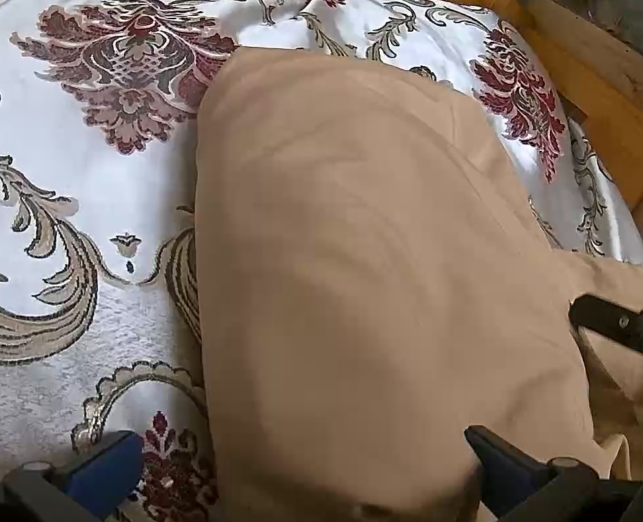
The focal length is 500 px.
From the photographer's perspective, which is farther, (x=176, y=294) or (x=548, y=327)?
(x=176, y=294)

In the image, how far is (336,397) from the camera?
0.122 m

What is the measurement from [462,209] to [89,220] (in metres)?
0.158

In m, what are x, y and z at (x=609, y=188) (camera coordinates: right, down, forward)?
(0.305, -0.085, 0.459)

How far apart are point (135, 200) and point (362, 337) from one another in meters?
0.148

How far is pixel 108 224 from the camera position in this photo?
8.12 inches

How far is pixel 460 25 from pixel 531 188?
8.70 inches

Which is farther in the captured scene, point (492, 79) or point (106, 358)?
point (492, 79)

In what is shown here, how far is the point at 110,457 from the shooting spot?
0.109 metres

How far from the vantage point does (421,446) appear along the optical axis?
0.116 metres

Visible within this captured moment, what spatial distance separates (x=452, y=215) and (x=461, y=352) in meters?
0.060

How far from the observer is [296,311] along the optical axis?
0.135 m

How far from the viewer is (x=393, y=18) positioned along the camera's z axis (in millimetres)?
466

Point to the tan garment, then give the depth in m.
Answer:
(374, 284), 0.140 m

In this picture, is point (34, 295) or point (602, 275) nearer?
point (34, 295)

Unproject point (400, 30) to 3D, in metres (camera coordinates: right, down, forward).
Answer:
(0.080, -0.234, 0.456)

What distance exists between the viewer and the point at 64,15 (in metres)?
0.284

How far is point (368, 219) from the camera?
15.7cm
